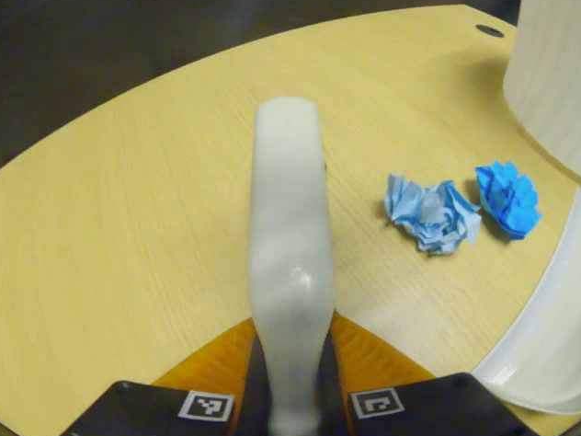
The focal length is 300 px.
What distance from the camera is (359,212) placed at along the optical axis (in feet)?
0.630

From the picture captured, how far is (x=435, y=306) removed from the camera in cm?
15.4

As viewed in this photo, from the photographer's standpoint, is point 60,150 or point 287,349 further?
point 60,150

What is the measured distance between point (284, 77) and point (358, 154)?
0.148m

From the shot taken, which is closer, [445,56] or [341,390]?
[341,390]

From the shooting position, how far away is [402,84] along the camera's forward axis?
0.864 feet

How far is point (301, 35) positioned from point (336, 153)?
0.272 meters

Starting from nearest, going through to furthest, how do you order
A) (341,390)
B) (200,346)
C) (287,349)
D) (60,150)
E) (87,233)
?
(341,390)
(287,349)
(200,346)
(87,233)
(60,150)

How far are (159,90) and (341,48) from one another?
24.1 centimetres

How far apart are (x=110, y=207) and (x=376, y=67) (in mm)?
319

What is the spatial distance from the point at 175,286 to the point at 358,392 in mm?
139

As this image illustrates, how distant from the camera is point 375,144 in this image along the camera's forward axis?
22.2 centimetres

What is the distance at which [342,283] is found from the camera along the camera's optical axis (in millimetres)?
169

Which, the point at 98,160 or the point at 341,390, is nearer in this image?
the point at 341,390

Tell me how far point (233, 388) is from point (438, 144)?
0.774 ft

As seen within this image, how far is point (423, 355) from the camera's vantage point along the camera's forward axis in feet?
0.459

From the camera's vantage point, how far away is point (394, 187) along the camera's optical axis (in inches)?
6.44

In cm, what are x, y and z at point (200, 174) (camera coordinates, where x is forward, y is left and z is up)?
(22.3, 7.1, 3.8)

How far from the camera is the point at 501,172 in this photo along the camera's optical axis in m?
0.161

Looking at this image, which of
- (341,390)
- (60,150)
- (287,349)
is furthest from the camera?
(60,150)

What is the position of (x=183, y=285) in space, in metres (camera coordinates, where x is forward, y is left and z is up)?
(0.176, 0.068, -0.051)

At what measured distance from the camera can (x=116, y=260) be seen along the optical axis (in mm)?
188

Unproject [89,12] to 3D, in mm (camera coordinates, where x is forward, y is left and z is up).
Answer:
(197, 238, 260)
